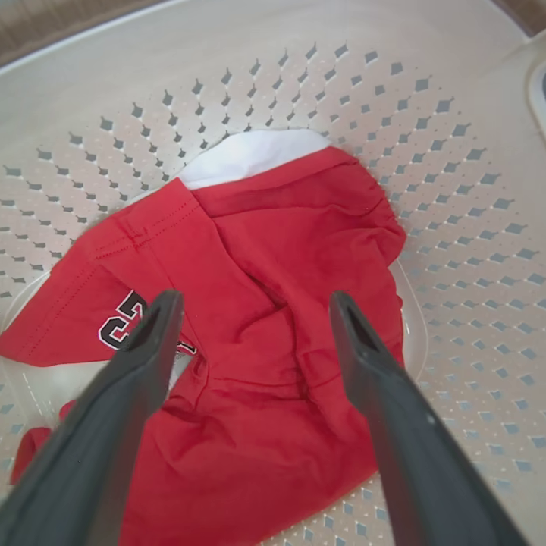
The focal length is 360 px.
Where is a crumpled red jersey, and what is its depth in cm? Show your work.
Position in the image: (258, 250)
Opposite edges: (141, 200), (339, 498)
Apparent span = sqrt((339 - 141)^2 + (498 - 200)^2) = 358 px
Actual span: about 18.3 cm
Distance = focal length * actual span / apparent span = 360 * 18.3 / 358 = 18.4 cm
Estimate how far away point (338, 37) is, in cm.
14.7
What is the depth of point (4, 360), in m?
0.198
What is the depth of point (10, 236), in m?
0.169
